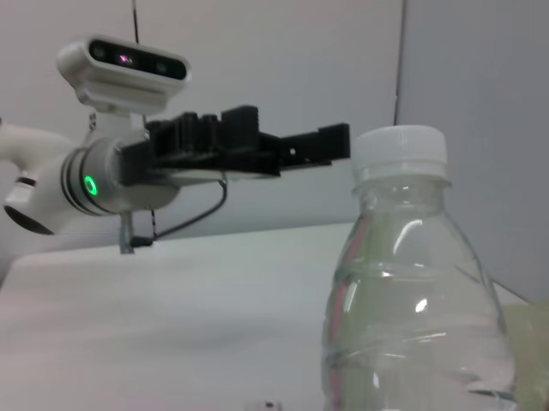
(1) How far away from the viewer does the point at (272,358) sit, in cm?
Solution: 49.4 cm.
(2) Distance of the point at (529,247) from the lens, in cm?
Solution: 60.1 cm.
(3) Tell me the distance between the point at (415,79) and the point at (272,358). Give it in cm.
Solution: 50.7 cm.
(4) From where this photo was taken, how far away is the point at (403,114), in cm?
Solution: 84.4 cm.
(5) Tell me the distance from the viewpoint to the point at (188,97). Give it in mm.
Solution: 770 mm.
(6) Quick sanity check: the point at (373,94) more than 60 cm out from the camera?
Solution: Yes.
